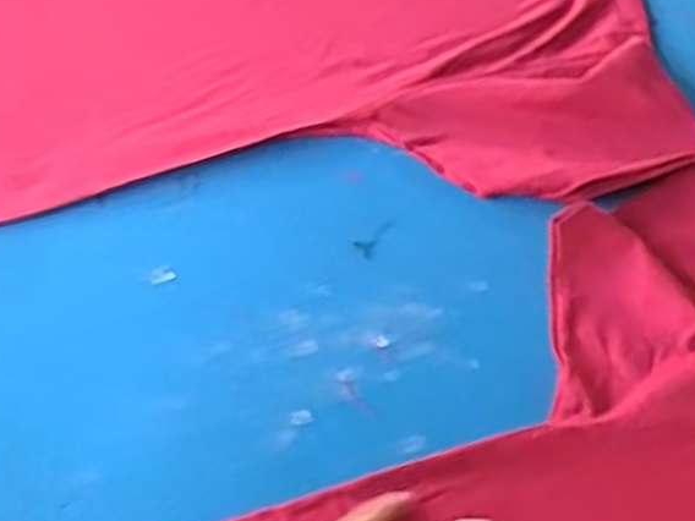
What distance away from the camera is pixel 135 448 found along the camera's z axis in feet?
1.851

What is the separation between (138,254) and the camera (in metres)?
0.648

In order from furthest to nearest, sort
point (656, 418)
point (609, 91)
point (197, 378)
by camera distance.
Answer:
1. point (609, 91)
2. point (197, 378)
3. point (656, 418)

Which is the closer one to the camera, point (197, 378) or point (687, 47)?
point (197, 378)

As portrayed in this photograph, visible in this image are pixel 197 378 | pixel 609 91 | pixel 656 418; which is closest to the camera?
pixel 656 418

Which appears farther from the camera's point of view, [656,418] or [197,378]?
[197,378]

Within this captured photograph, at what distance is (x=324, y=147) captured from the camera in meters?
0.686

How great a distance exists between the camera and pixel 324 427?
1.813ft

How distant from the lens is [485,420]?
53.0 centimetres

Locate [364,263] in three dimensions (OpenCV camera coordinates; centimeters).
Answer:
(1.4, 0.1, 62.3)

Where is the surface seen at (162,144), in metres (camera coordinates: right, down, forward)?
(-0.127, -0.084, 0.691)

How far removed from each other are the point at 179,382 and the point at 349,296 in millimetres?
114

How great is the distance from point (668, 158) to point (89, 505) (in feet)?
1.384

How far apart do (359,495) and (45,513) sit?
168 millimetres

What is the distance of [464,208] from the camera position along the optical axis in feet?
2.070

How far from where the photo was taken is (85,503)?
0.546 meters

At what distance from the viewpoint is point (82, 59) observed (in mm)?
1165

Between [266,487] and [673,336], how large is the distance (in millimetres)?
257

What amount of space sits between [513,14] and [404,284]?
0.281 m

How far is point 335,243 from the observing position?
63.0 cm

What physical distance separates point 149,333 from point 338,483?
0.539 ft

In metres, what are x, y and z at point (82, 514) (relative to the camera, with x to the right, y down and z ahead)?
(-0.137, 0.136, 0.541)
